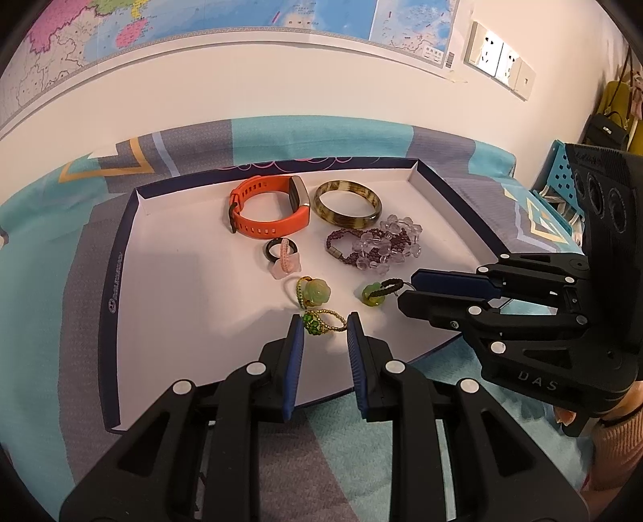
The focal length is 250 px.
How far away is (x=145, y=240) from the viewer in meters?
0.16

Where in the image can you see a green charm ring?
(371, 295)

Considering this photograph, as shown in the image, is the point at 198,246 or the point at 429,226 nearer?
the point at 198,246

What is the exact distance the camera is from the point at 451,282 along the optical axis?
13.6cm

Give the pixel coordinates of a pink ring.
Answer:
(284, 254)

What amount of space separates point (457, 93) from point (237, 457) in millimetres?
477

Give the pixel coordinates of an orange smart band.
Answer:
(267, 209)

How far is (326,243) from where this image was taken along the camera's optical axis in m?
0.18

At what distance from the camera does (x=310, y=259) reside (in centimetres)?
17.3

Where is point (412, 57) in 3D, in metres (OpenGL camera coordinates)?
(0.121, 0.276, -0.237)

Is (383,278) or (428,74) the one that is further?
(428,74)

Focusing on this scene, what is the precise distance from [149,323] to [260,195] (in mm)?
141

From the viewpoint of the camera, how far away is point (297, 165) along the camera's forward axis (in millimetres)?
213

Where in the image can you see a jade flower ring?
(314, 290)

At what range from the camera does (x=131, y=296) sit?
0.12 m

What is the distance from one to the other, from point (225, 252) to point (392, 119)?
0.30 meters

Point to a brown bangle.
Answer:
(347, 202)

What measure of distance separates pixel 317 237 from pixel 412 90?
280 mm

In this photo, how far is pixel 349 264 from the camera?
0.18 m

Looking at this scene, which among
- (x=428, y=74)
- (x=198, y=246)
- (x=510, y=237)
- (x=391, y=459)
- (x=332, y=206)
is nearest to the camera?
(x=391, y=459)

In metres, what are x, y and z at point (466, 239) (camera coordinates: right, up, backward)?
(0.142, 0.020, -0.216)

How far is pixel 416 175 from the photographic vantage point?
10.39 inches

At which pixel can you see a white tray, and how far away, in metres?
[117, 281], 0.113 metres
